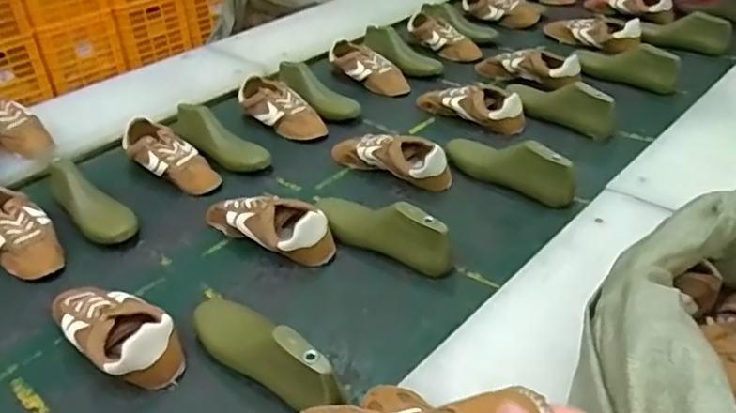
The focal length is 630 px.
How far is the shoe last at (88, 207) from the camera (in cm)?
106.0
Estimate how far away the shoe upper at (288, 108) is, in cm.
134.8
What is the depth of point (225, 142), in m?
1.211
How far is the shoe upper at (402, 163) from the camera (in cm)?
115.8
